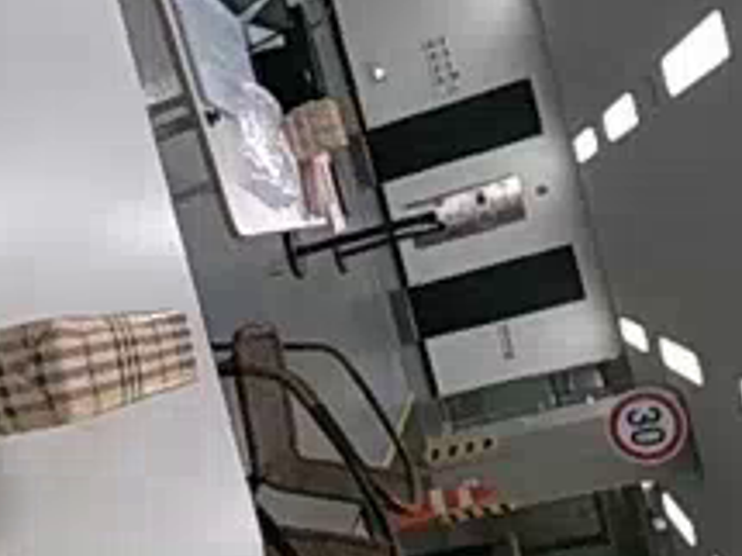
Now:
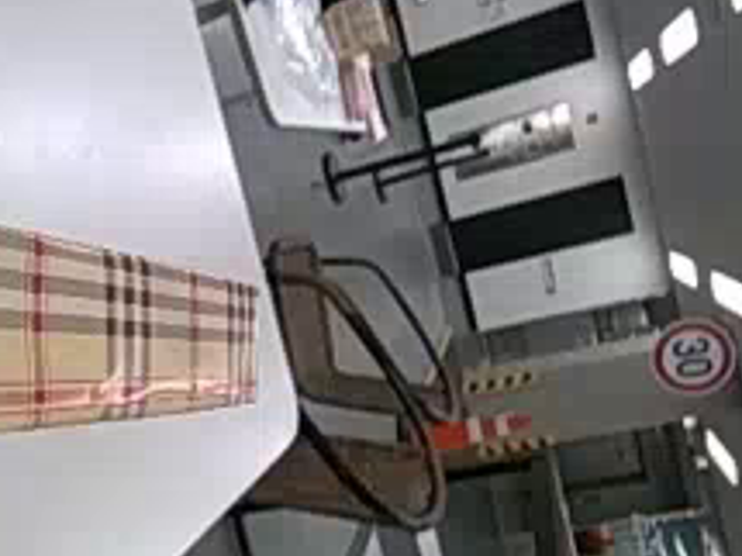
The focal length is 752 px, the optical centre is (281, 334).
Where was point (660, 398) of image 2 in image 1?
[618, 466]
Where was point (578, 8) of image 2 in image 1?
[525, 86]
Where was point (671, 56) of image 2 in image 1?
[614, 134]
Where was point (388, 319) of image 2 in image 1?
[348, 397]
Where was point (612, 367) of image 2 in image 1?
[569, 435]
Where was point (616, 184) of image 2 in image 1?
[566, 253]
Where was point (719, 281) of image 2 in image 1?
[668, 347]
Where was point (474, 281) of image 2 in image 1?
[433, 347]
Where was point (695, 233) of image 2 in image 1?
[643, 301]
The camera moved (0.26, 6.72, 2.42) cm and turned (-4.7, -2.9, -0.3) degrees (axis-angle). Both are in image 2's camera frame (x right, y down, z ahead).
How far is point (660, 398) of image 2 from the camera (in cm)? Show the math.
Same point in image 1: (618, 466)
Lens distortion: small
With the camera's turn undone = (618, 466) rotated by (4.7, 2.9, 0.3) degrees = (660, 407)
Shift in y = 407 - 398 = 9 px, too small to triangulate
Depth ≈ 765.0 cm
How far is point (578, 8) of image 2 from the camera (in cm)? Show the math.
Same point in image 1: (525, 86)
Lens distortion: small
With the camera's turn undone = (525, 86) rotated by (4.7, 2.9, 0.3) degrees = (578, 12)
Shift in y = 12 - 8 = 4 px, too small to triangulate
Depth ≈ 943.5 cm
